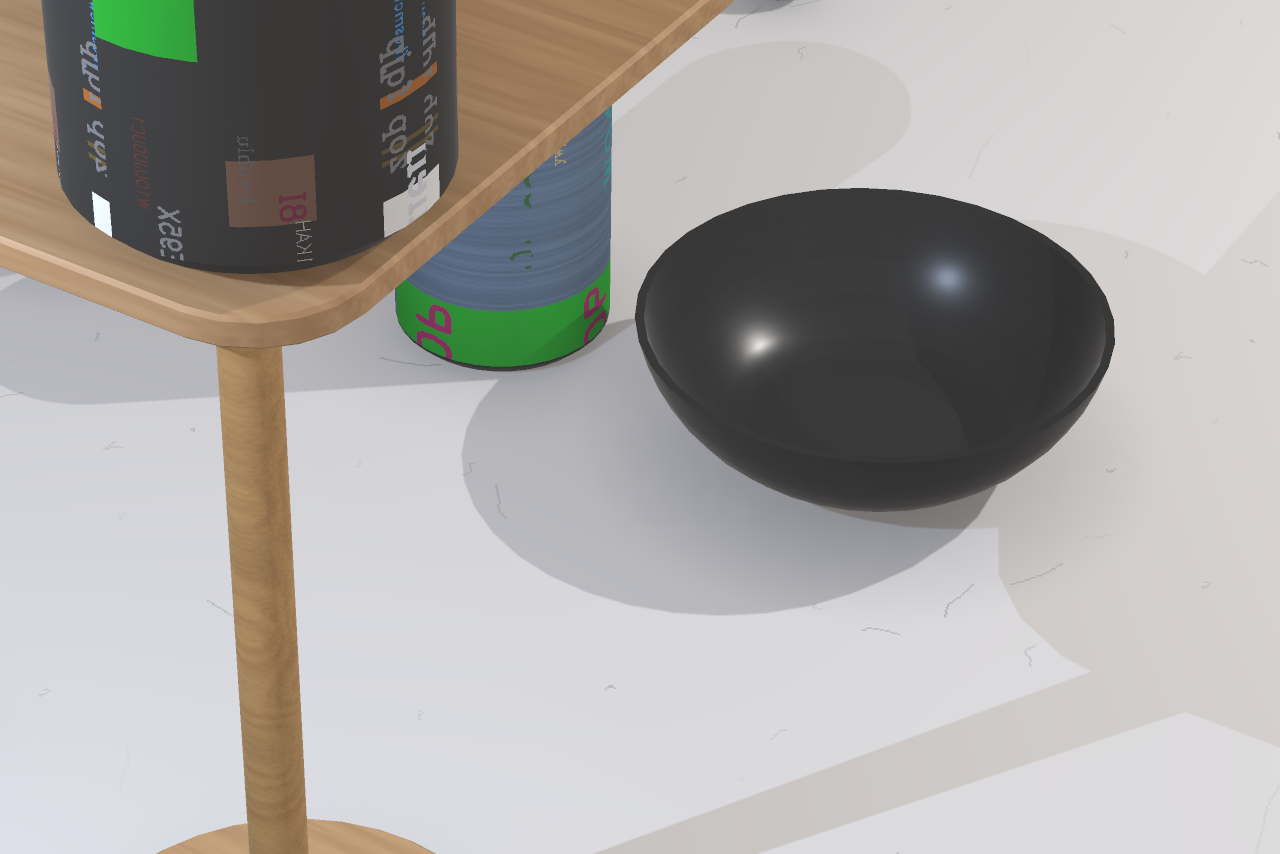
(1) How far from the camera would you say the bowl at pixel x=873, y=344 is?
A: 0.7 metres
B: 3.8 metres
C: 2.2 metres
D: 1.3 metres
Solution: D
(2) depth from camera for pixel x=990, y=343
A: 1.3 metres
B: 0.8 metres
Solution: A
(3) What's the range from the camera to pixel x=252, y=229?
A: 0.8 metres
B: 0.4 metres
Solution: A
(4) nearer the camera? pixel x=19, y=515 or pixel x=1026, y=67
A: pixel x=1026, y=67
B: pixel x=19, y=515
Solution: B
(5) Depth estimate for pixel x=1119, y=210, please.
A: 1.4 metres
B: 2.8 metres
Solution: A
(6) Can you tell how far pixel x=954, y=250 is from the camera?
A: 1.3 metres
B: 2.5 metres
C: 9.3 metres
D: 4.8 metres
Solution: A
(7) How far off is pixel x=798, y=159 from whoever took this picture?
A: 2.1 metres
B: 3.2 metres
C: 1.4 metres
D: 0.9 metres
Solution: C
